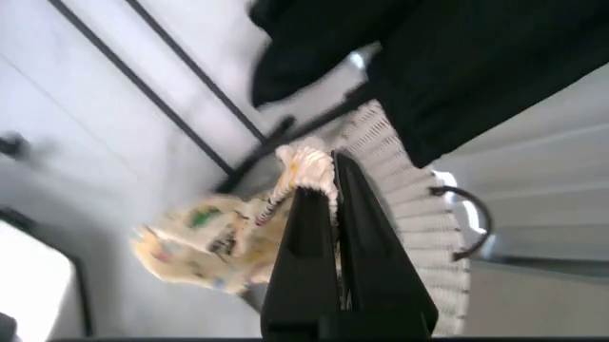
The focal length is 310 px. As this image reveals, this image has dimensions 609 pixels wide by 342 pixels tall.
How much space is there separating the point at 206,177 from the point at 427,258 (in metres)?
0.567

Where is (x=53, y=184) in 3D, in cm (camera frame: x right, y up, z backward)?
(-52.5, -2.9, -64.4)

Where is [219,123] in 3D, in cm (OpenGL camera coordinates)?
(-23.2, 13.4, -86.1)

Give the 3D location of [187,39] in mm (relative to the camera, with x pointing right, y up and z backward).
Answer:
(-319, 367, -854)

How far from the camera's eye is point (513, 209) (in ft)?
4.312

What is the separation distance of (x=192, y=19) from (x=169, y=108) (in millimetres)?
282

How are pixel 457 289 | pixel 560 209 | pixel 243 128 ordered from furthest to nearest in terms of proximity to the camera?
pixel 560 209 → pixel 243 128 → pixel 457 289

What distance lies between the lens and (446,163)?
1.341 metres

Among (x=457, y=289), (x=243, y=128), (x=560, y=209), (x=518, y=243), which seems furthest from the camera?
(x=518, y=243)

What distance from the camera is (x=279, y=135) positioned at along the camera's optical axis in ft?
3.050

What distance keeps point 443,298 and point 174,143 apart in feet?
2.318

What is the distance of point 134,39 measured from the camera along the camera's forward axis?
0.777 meters

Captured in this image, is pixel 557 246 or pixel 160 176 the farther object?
pixel 557 246

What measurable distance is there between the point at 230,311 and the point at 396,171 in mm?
543

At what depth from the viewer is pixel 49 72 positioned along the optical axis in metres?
0.670

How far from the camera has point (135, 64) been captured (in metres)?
0.769

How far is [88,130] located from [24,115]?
0.378 feet

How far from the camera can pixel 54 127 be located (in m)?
0.660

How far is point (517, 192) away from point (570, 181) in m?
0.187

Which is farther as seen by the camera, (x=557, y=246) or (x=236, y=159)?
(x=557, y=246)

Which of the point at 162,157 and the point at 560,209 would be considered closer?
the point at 162,157

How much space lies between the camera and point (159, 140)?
0.770 meters

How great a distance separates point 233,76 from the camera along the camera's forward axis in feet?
2.984
